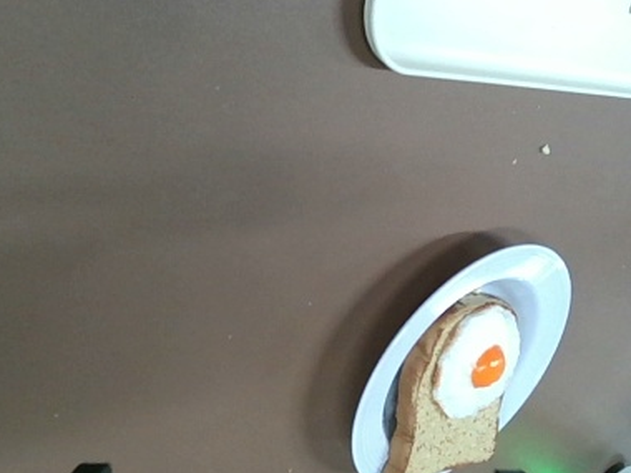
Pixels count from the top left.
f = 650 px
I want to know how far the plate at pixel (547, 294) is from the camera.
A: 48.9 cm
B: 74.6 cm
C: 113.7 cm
A: 48.9 cm
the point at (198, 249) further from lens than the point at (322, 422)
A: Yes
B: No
B: No
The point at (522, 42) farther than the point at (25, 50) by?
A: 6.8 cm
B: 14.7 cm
B: 14.7 cm
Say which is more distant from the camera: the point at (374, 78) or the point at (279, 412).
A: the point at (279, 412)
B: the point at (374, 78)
A: the point at (279, 412)
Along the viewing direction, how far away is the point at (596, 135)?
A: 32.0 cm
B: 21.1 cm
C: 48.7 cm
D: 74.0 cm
C: 48.7 cm
